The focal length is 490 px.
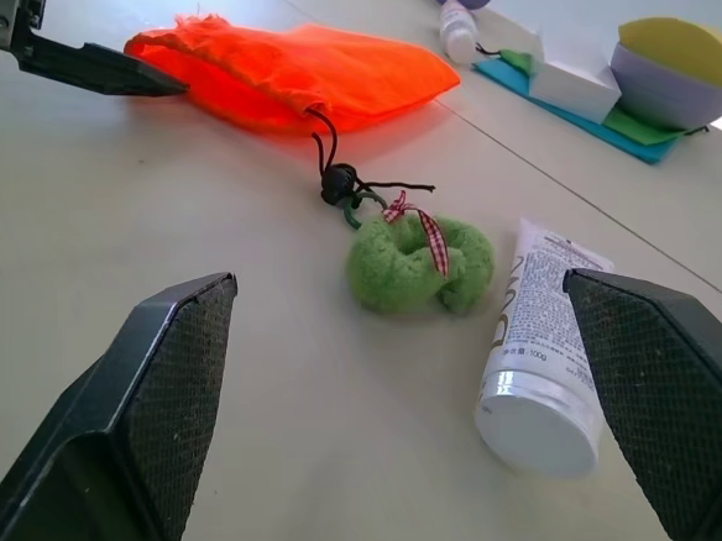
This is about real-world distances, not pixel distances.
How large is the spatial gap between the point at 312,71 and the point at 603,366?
25.3 cm

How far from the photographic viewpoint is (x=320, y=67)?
0.300 m

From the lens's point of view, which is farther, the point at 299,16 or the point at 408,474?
the point at 299,16

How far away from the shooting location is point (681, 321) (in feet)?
0.231

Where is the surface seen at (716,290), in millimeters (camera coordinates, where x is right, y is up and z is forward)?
(214, -12, 293)

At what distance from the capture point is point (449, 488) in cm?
15.1

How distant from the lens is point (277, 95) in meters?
0.260

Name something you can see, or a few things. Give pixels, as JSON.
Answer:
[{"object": "dark cord", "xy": [328, 164]}]

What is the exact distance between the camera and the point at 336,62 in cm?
31.7

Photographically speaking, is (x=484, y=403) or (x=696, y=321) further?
(x=484, y=403)

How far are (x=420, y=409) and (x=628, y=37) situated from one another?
0.516 meters

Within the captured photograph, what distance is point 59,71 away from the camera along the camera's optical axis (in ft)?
0.762

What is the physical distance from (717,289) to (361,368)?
0.810 ft

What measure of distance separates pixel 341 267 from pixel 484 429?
91 millimetres

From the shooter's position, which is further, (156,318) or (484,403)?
(484,403)

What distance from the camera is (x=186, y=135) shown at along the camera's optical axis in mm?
266

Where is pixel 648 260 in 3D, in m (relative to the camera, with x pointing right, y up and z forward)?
(0.178, 0.007, 0.301)

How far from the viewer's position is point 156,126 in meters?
0.265
